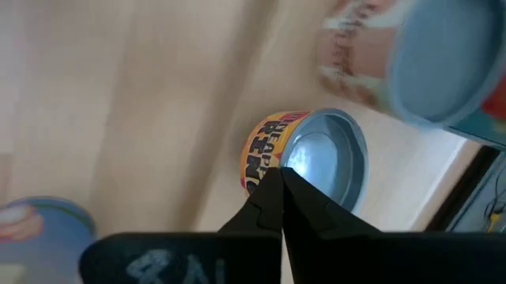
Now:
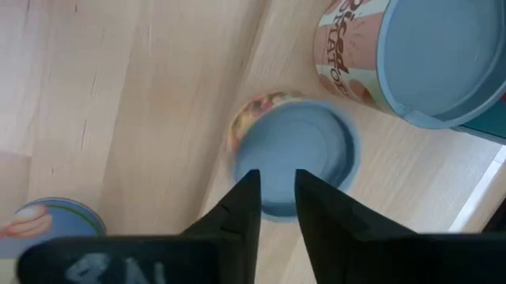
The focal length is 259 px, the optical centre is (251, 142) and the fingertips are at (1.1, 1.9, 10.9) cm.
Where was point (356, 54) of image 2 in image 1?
[366, 62]
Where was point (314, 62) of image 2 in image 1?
[316, 62]
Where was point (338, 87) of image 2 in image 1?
[342, 88]
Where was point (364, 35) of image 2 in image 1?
[375, 45]
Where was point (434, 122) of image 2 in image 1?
[428, 124]
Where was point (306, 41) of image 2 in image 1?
[308, 40]
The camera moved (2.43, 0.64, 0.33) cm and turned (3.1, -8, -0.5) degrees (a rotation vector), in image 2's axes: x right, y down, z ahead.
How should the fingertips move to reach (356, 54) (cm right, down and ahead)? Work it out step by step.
Match in image 1: (366, 62)
Lens distortion: small
Corrected for the turn = (366, 62) rotated by (-3.1, 8, 0.5) degrees = (411, 73)
Parallax in x = 411 - 356 = 55 px
Pixels from centre = 411 - 251 = 160 px
Depth = (focal length × move right - pixels from centre × move ahead) / parallax = (259 × 2.43 - 160 × 0.33) / 55 = (629.37 - 52.8) / 55 = 576.57 / 55 = 10.5 cm
Right of the camera = (x - centre x) × depth / focal length = (356 - 251) × 10.5 / 259 = 4.3 cm
Down from the camera = (y - centre y) × depth / focal length = (54 - 142) × 10.5 / 259 = -3.6 cm
Offset = (right, down, depth) - fingertips = (4.3, -3.6, 10.5) - (1.1, 1.9, 10.9) = (3.2, -5.5, -0.4) cm
Is that point where the fingertips would close? no
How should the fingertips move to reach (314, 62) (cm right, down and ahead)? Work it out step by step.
Match in image 1: (316, 62)
Lens distortion: small
Corrected for the turn = (316, 62) rotated by (-3.1, 8, 0.5) degrees = (355, 75)
Parallax in x = 355 - 314 = 41 px
Pixels from centre = 355 - 251 = 104 px
Depth = (focal length × move right - pixels from centre × move ahead) / parallax = (259 × 2.43 - 104 × 0.33) / 41 = (629.37 - 34.32) / 41 = 595.05 / 41 = 14.5 cm
Right of the camera = (x - centre x) × depth / focal length = (314 - 251) × 14.5 / 259 = 3.5 cm
Down from the camera = (y - centre y) × depth / focal length = (62 - 142) × 14.5 / 259 = -4.5 cm
Offset = (right, down, depth) - fingertips = (3.5, -4.5, 14.5) - (1.1, 1.9, 10.9) = (2.4, -6.4, 3.6) cm
Is that point where the fingertips would close? no
